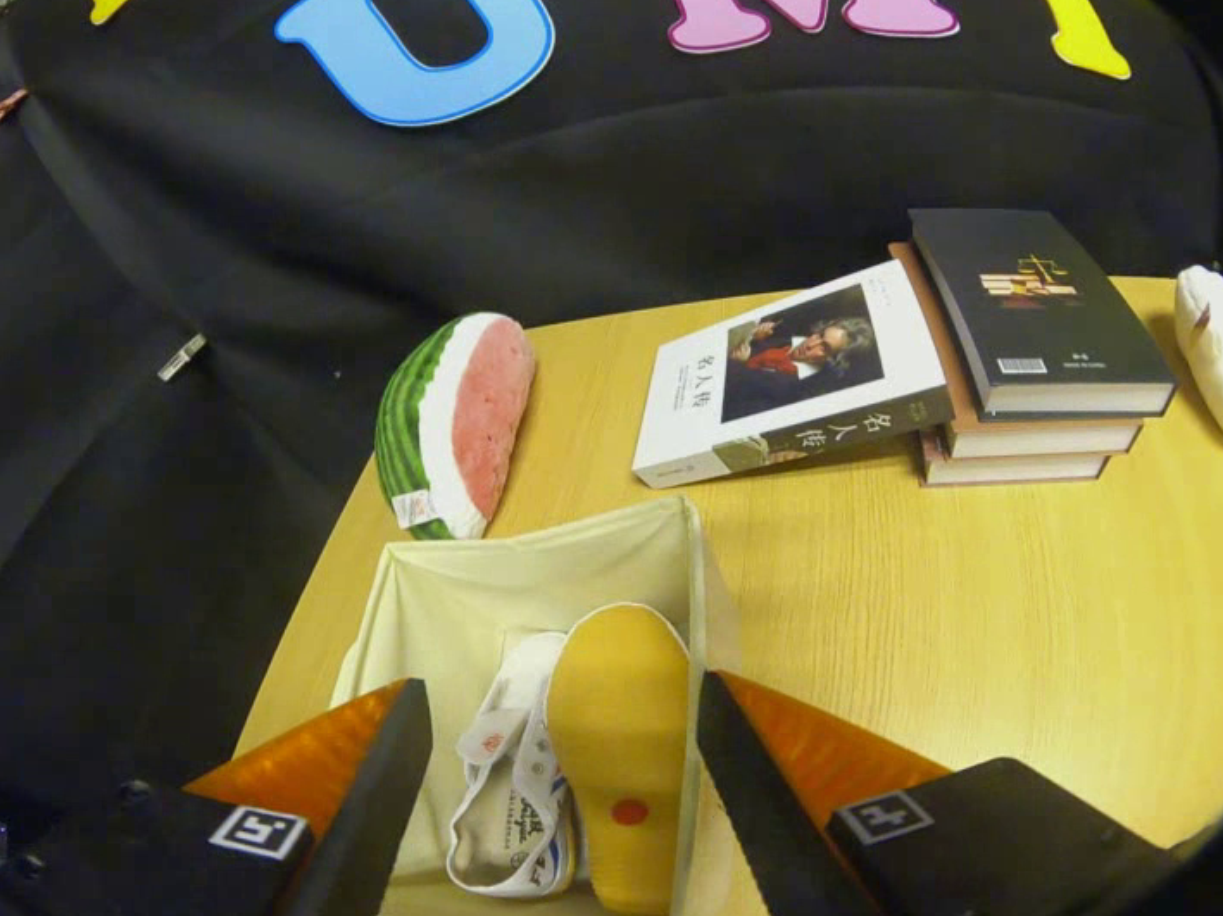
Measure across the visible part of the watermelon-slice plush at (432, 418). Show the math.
Physical span ≈ 14.3 cm
Edges: (381, 405), (515, 441)
Apparent span = √((515 - 381)² + (441 - 405)²) = 139 px
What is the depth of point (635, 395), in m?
0.584
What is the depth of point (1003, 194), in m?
0.464
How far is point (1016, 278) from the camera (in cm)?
32.4
